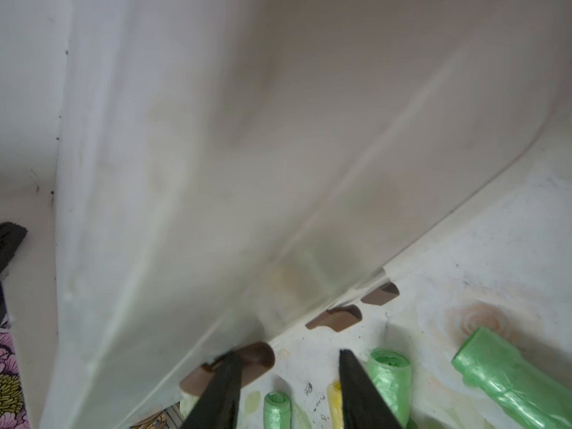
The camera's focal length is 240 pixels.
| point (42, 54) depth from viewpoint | 15 centimeters. |
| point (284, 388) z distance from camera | 34 centimeters. |
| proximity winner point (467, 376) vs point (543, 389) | Point (543, 389). |
